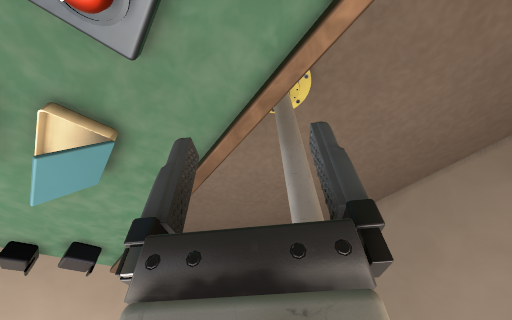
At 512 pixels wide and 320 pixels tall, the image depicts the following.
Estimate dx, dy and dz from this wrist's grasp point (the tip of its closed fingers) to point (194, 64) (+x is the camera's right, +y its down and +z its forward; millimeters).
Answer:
(-90, -133, 196)

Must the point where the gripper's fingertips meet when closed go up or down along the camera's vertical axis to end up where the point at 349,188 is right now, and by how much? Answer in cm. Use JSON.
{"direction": "down", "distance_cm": 2.3}

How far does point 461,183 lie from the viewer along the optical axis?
5.575 feet

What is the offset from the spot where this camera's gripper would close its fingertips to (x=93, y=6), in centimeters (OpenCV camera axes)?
(-16.7, -14.9, 9.5)

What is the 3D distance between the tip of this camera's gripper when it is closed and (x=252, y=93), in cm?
25.3

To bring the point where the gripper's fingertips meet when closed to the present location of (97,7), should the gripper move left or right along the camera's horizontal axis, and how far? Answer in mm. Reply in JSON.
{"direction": "left", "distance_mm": 165}

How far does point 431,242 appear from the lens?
1.70 metres

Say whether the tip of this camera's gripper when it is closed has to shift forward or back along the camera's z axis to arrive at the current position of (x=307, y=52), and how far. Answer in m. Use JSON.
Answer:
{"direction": "forward", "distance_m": 0.166}

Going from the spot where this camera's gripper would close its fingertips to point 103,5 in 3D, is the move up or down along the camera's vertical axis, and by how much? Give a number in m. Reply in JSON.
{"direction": "up", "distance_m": 0.152}

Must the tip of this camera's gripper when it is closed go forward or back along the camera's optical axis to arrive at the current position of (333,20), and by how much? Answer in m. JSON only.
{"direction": "forward", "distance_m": 0.140}

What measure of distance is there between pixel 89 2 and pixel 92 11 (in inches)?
0.43

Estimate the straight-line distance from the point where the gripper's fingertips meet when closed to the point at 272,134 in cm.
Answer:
140.3

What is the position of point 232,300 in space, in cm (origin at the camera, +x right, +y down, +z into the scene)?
(-0.6, 3.7, 5.6)

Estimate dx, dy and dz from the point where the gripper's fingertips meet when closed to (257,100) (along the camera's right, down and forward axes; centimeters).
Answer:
(0.5, -8.4, 21.8)

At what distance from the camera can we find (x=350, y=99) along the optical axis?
1.34 m

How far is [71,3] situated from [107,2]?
0.112ft

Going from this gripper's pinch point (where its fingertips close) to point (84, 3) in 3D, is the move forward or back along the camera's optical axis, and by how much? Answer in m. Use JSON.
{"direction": "forward", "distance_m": 0.092}

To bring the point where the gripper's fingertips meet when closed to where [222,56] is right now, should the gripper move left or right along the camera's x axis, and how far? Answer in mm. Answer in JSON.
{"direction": "left", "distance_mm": 47}

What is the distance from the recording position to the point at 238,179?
6.122 ft
